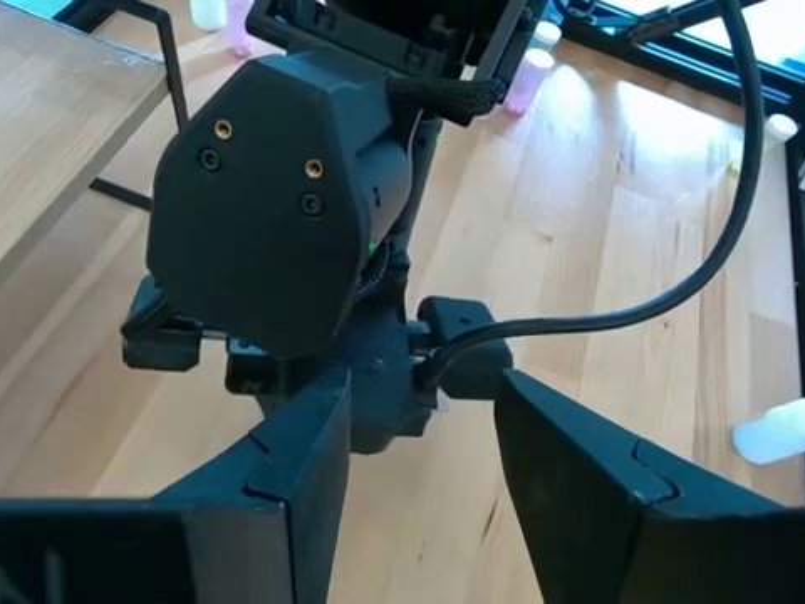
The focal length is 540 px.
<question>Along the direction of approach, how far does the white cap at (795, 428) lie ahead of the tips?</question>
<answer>225 mm</answer>
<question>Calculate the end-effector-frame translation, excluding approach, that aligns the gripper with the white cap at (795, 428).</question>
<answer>281 mm to the right / 150 mm down</answer>
